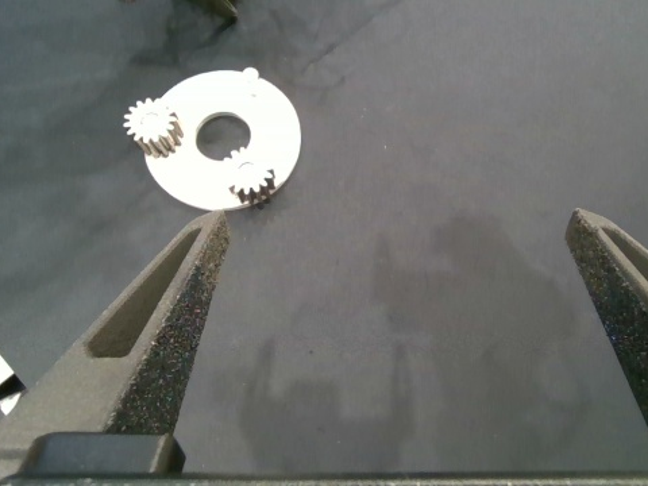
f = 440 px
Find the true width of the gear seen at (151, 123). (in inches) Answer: 1.9 inches
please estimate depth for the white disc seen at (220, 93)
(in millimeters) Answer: 401 millimeters
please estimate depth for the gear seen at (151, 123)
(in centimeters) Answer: 37.3 centimeters
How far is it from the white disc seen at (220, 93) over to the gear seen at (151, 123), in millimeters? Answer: 67 millimeters
